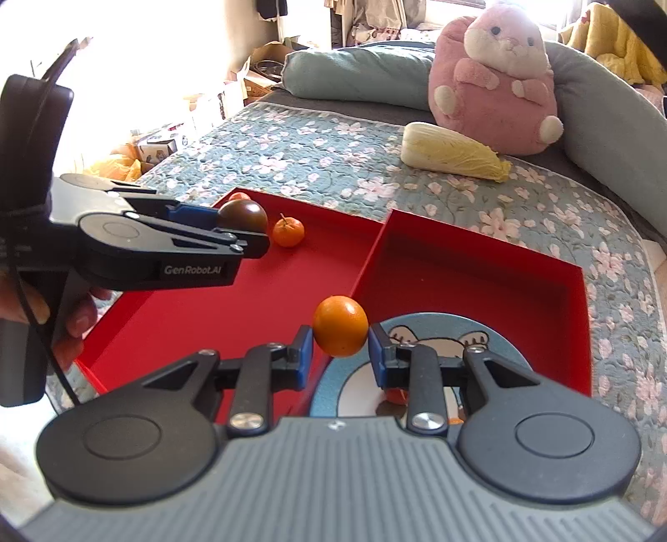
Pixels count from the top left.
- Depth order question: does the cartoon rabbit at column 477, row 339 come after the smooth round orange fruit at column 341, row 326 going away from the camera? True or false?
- true
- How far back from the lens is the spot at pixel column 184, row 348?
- approx. 0.290 metres
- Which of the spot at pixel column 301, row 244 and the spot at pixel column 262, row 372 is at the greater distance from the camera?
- the spot at pixel column 301, row 244
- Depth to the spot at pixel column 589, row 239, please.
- approx. 0.380 metres
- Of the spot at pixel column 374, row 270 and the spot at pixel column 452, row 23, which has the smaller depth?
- the spot at pixel column 374, row 270
